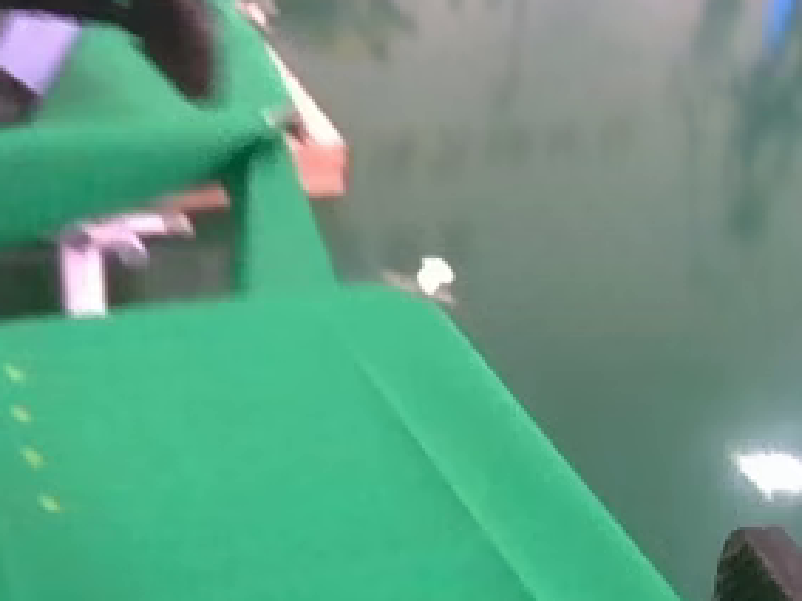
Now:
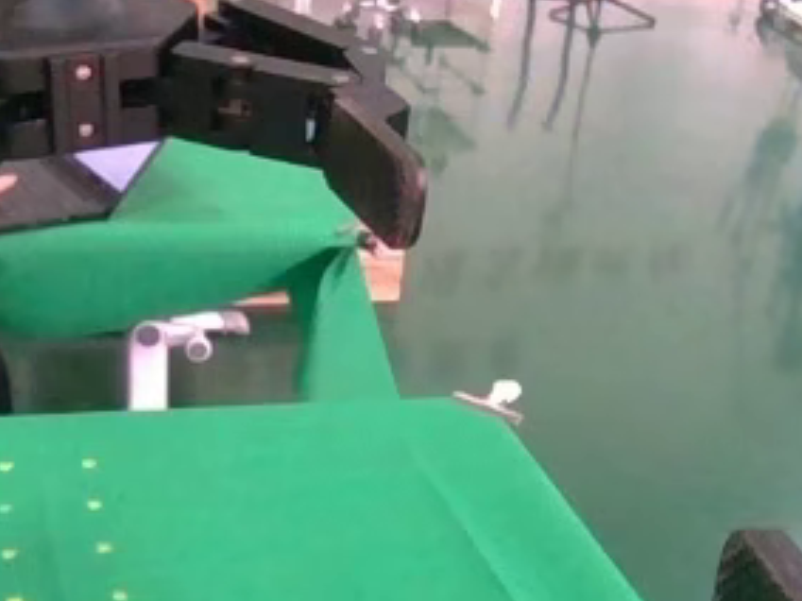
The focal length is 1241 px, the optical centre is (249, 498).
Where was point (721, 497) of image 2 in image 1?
[675, 370]
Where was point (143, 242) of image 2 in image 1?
[59, 143]
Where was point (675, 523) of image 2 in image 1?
[628, 399]
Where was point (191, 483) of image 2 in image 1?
[121, 387]
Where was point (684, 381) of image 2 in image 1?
[635, 255]
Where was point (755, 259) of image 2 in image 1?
[703, 126]
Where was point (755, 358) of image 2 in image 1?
[705, 228]
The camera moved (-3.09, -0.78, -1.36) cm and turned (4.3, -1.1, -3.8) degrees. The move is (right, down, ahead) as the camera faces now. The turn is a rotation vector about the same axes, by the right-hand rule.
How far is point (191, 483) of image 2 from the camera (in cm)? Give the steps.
In image 1: (121, 387)
Lens distortion: small
Without the rotation = (121, 387) rotated by (-4.3, 1.1, 3.8) degrees = (150, 473)
Disparity in x = 150 - 191 = -41 px
Pixels from centre = 150 - 249 = -99 px
Depth = (focal length * move right - pixels from centre * move ahead) / disparity = (1241 * (-3.09) - (-99) * (-1.36)) / (-41) = (-3834.69 - 134.64) / (-41) = -3969.33 / (-41) = 96.8 cm
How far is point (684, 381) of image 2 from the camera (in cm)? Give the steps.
In image 1: (635, 255)
Lens distortion: small
Without the rotation = (635, 255) rotated by (-4.3, 1.1, 3.8) degrees = (669, 376)
Disparity in x = 669 - 684 = -15 px
Pixels from centre = 669 - 249 = 420 px
Depth = (focal length * move right - pixels from centre * move ahead) / disparity = (1241 * (-3.09) - 420 * (-1.36)) / (-15) = (-3834.69 - (-571.2)) / (-15) = -3263.49 / (-15) = 217.6 cm
